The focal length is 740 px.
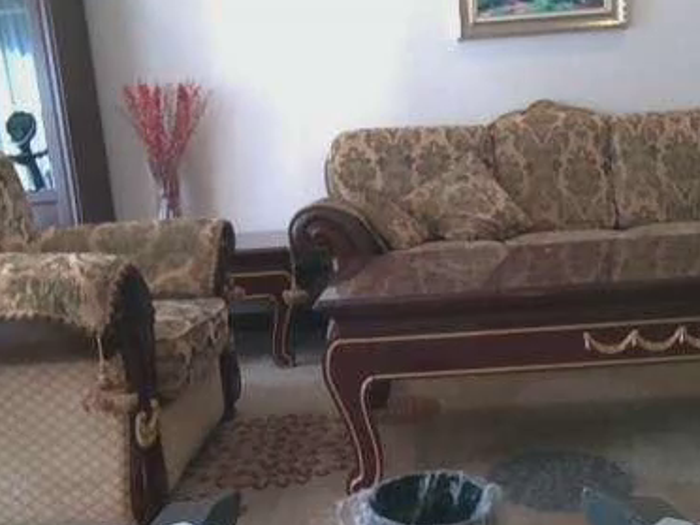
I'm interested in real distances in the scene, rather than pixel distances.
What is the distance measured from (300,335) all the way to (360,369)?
1656mm

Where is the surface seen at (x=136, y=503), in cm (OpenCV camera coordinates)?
(-47.1, 53.1, 160.5)

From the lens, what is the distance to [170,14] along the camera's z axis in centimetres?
375.9

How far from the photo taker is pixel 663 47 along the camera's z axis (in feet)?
11.85

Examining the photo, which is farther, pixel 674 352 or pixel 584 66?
pixel 584 66

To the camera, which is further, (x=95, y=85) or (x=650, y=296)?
(x=95, y=85)

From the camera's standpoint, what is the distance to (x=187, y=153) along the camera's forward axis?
12.586ft

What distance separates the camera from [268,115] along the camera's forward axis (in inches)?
149.22

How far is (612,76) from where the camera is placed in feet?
11.97

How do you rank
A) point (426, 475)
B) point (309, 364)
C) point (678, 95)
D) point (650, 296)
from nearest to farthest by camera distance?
point (426, 475) < point (650, 296) < point (309, 364) < point (678, 95)

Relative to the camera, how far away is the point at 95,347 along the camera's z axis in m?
1.48

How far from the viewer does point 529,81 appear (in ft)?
12.08

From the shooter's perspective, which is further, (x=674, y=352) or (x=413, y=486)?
(x=674, y=352)

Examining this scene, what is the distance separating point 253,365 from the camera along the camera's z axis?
10.319 ft

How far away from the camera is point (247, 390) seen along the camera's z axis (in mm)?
2817

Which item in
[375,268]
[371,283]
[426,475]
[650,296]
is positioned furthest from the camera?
[375,268]

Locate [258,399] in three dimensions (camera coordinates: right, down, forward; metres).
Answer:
(-0.333, 0.505, 2.696)

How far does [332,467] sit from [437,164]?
1.79m

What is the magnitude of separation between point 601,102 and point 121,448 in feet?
9.66

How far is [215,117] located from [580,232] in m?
1.86

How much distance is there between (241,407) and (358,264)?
0.69m

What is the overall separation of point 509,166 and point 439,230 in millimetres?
524

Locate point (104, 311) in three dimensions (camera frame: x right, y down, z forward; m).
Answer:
(-0.469, 0.096, 1.432)
